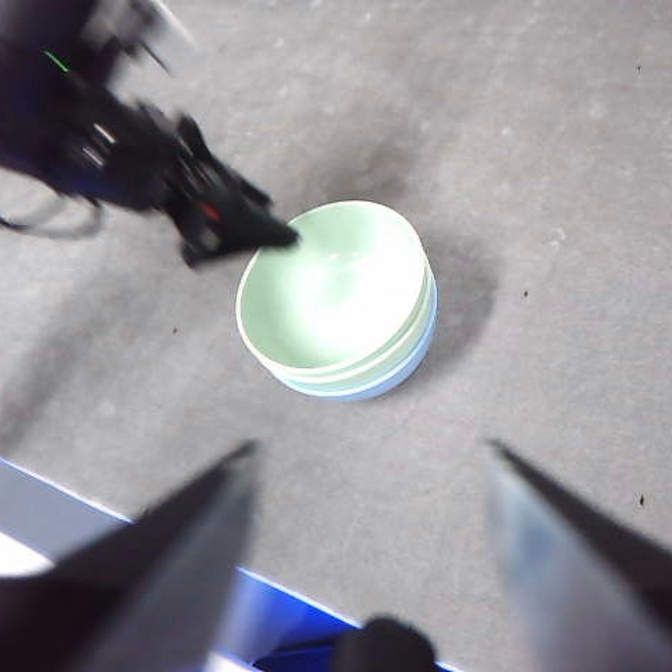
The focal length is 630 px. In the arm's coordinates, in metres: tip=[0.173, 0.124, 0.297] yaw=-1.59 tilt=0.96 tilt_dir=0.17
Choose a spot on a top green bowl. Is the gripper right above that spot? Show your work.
Top green bowl: pixel (321, 304)
Where the gripper would land: (493, 637)
Gap right in the picture ≈ -0.105 m
Gap up in the picture ≈ 0.226 m
Picture right, in the arm's axes = (cos(yaw), sin(yaw)) = (cos(-1.59), sin(-1.59)) = (-0.019, -1.000)
Picture up, in the arm's axes = (-sin(yaw), cos(yaw)) = (1.000, -0.019)
Move = gap right · picture right + gap up · picture up = -0.105 · (-0.019, -1.000) + 0.226 · (1.000, -0.019) = (0.228, 0.101) m
New position = tip + move = (0.173, 0.124) + (0.228, 0.101) = (0.401, 0.225) m
Distance to move = √(0.228² + 0.101²) = 0.249 m
Lined up (within 0.02 m)? 0.249 ≥ 0.02, so no
